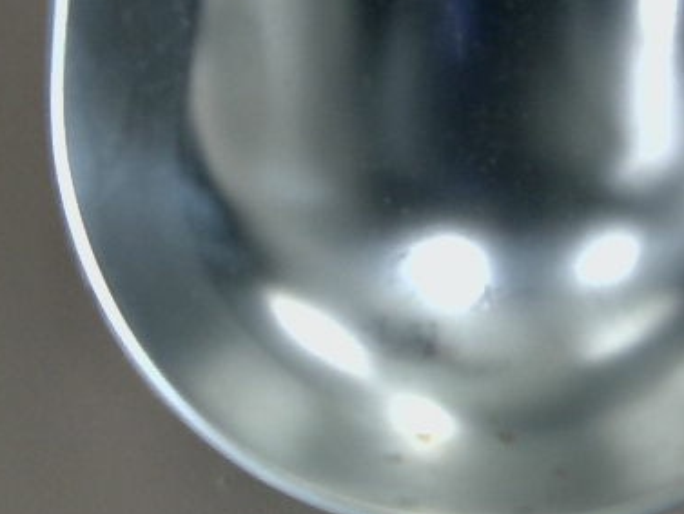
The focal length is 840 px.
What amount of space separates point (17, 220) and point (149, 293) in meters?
0.064

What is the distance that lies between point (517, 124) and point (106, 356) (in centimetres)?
9.6

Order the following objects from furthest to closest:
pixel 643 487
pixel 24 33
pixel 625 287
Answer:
1. pixel 24 33
2. pixel 625 287
3. pixel 643 487

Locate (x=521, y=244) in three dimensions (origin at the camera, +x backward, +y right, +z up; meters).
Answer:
(-0.127, 0.027, 0.002)

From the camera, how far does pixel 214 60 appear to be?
127mm

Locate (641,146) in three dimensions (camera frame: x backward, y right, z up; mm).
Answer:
(-125, 45, 17)

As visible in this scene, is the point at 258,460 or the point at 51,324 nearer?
the point at 258,460

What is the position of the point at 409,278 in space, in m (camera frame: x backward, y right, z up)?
(-0.127, 0.010, -0.003)

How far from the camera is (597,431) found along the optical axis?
0.371 ft

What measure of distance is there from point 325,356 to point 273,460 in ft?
0.067

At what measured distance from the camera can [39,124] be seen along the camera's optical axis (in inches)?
6.30

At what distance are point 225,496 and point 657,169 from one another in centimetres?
11.2

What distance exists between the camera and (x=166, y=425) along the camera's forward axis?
0.580 feet

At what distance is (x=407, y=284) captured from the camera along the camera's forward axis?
127 millimetres

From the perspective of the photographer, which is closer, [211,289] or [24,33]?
[211,289]

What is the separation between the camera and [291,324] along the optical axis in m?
0.123

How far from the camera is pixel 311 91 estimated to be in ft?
0.423

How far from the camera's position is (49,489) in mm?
184

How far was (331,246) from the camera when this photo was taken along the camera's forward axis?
127mm

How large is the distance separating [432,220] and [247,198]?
0.093 feet

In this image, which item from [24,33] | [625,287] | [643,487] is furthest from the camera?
[24,33]

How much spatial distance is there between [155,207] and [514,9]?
62 millimetres
